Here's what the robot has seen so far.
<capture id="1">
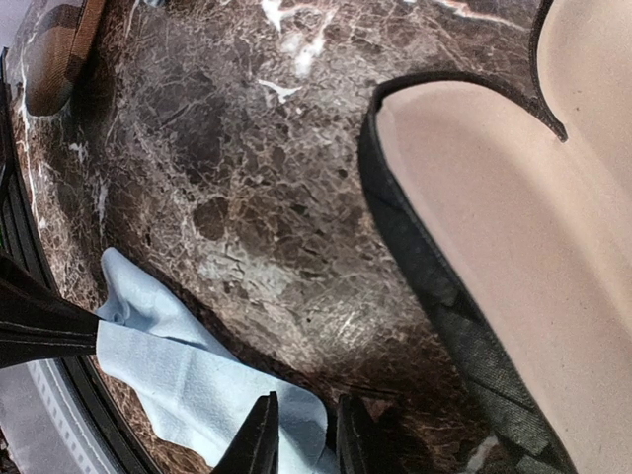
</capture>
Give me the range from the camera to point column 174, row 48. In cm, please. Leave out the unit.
13
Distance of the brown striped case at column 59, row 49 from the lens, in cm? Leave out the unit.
13
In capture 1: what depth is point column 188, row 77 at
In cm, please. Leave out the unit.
12
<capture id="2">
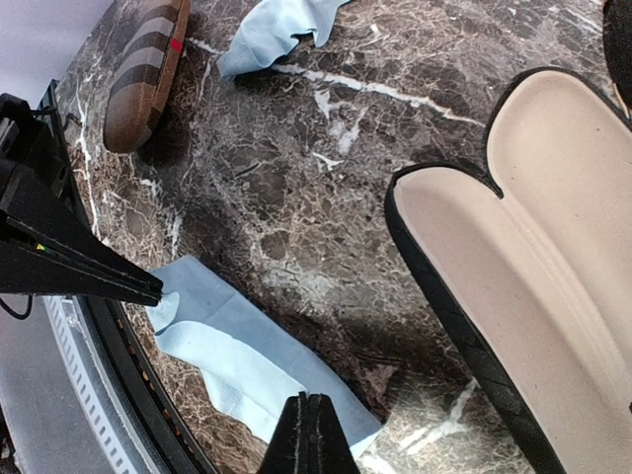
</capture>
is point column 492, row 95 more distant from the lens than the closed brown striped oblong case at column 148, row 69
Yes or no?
no
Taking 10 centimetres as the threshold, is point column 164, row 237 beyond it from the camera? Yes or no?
yes
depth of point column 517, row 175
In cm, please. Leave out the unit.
12
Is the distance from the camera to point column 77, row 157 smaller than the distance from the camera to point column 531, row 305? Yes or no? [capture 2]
no
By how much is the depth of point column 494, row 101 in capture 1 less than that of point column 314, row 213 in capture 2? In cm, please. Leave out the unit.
10
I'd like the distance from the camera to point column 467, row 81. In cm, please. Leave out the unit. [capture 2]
14
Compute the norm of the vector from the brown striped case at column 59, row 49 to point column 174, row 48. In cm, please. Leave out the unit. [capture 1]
8
